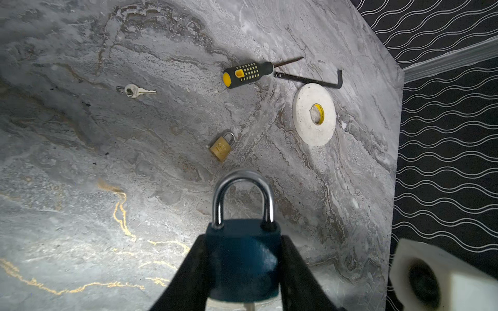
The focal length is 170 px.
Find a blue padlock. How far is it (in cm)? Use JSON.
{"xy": [242, 242], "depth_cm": 8.0}
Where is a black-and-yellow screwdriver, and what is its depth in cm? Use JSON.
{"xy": [241, 75], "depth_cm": 24.5}
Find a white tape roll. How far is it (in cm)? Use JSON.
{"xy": [315, 133], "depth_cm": 34.6}
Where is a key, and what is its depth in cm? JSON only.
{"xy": [133, 91], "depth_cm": 20.2}
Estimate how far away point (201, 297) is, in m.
0.075
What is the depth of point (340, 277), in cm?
37.7
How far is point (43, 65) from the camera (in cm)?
16.7
